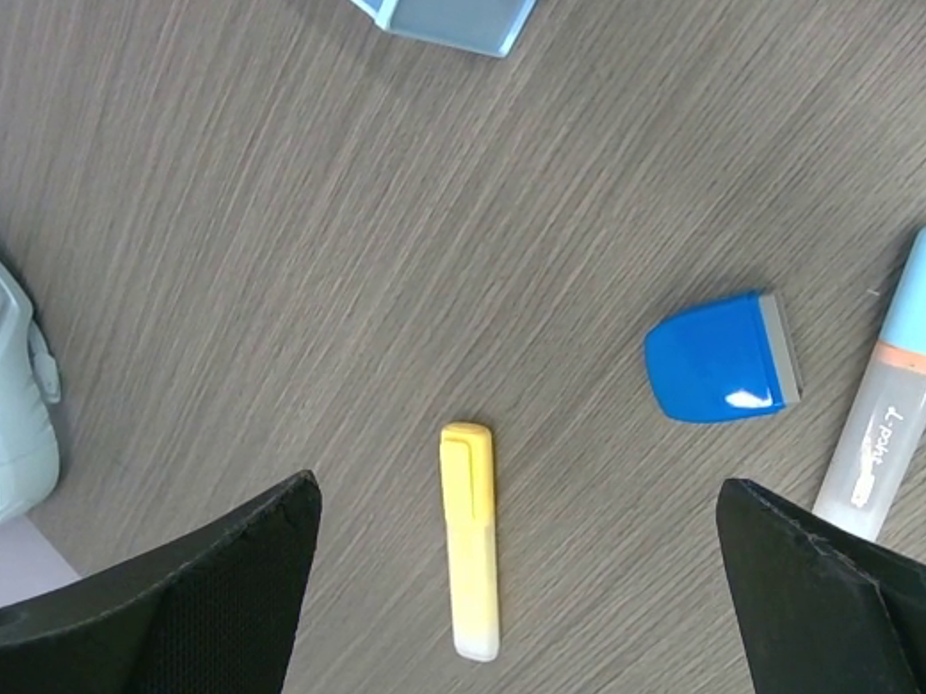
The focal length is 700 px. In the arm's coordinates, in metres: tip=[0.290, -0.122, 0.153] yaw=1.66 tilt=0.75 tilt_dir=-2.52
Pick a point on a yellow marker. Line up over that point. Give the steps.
Yellow marker: pixel (471, 538)
Spot straight below the gripper: (667, 375)
Offset right in the image ≈ -0.088 m
Offset up in the image ≈ -0.085 m
Image right, in the arm's axes = (cos(yaw), sin(yaw)) = (cos(1.66), sin(1.66)) = (-0.089, 0.996)
Image up, in the arm's axes = (-sin(yaw), cos(yaw)) = (-0.996, -0.089)
Move = offset right × image right + offset up × image up = -0.088 × (-0.089, 0.996) + (-0.085) × (-0.996, -0.089) = (0.092, -0.080) m
New position = tip + move = (0.290, -0.122) + (0.092, -0.080) = (0.382, -0.202) m
Distance to move = √(0.092² + (-0.080)²) = 0.122 m
Lined up already (within 0.02 m)? 0.122 ≥ 0.02, so no
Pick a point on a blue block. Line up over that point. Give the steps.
Blue block: pixel (722, 358)
Spot straight below the gripper: (667, 375)
Offset right in the image ≈ 0.020 m
Offset up in the image ≈ 0.008 m
Image right, in the arm's axes = (cos(yaw), sin(yaw)) = (cos(1.66), sin(1.66)) = (-0.089, 0.996)
Image up, in the arm's axes = (-sin(yaw), cos(yaw)) = (-0.996, -0.089)
Move = offset right × image right + offset up × image up = 0.020 × (-0.089, 0.996) + 0.008 × (-0.996, -0.089) = (-0.010, 0.019) m
New position = tip + move = (0.290, -0.122) + (-0.010, 0.019) = (0.280, -0.103) m
Distance to move = √((-0.010)² + 0.019²) = 0.021 m
Lined up already (within 0.02 m)? 0.021 ≥ 0.02, so no
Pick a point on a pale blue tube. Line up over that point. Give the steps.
Pale blue tube: pixel (905, 378)
Spot straight below the gripper: (667, 375)
Offset right in the image ≈ 0.078 m
Offset up in the image ≈ 0.006 m
Image right, in the arm's axes = (cos(yaw), sin(yaw)) = (cos(1.66), sin(1.66)) = (-0.089, 0.996)
Image up, in the arm's axes = (-sin(yaw), cos(yaw)) = (-0.996, -0.089)
Move = offset right × image right + offset up × image up = 0.078 × (-0.089, 0.996) + 0.006 × (-0.996, -0.089) = (-0.013, 0.077) m
New position = tip + move = (0.290, -0.122) + (-0.013, 0.077) = (0.277, -0.045) m
Distance to move = √((-0.013)² + 0.077²) = 0.078 m
Lined up already (within 0.02 m)? 0.078 ≥ 0.02, so no
